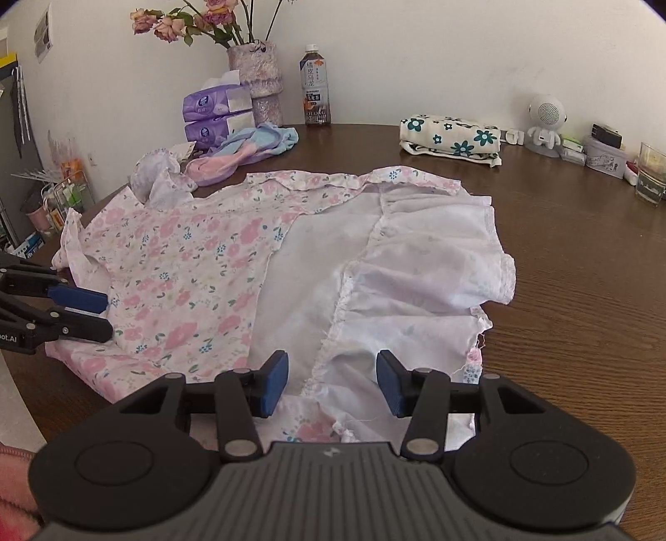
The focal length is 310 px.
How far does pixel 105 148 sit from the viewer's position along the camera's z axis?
114.7cm

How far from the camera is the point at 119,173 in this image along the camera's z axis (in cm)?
121.7

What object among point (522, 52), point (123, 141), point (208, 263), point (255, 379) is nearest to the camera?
point (255, 379)

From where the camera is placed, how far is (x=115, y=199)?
13.42 inches

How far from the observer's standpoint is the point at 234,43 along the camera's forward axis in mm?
582

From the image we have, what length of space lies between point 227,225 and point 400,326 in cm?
20.8

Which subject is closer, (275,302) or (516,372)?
(516,372)

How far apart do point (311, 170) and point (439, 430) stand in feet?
1.400

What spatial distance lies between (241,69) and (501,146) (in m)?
0.605

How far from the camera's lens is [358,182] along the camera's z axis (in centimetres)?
34.4

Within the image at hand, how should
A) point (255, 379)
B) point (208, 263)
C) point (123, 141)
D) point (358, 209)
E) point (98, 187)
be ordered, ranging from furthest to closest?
point (98, 187)
point (123, 141)
point (358, 209)
point (208, 263)
point (255, 379)

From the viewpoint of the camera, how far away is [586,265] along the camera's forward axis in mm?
226

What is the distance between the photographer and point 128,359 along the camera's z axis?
0.170 m

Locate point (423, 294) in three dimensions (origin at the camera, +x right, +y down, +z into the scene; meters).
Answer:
(0.054, 0.008, 0.182)

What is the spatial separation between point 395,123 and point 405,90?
8.9cm

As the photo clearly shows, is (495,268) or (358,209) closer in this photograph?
(495,268)

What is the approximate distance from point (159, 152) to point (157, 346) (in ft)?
1.121

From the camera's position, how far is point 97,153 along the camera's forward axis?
1.196m

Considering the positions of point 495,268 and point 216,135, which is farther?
point 216,135

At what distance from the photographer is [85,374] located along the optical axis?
14.6 cm

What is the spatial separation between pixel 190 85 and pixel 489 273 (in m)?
1.052

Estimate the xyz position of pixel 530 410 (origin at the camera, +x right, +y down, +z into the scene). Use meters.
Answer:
(0.054, 0.035, 0.067)

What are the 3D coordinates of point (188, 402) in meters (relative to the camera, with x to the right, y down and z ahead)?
(-0.043, 0.036, 0.081)
